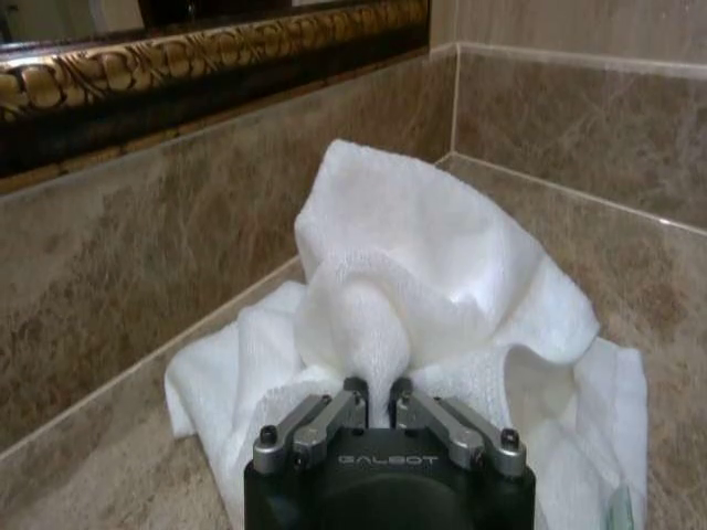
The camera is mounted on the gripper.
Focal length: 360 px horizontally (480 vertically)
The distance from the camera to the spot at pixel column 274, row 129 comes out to 31.1 cm.
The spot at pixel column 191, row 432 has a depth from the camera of 24.1 cm.
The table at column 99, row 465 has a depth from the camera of 22.8 cm.
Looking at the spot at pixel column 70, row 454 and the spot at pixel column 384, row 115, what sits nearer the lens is the spot at pixel column 70, row 454.
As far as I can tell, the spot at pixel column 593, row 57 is 39.8 cm from the camera.
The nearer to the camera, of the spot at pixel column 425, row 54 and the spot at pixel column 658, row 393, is the spot at pixel column 658, row 393.
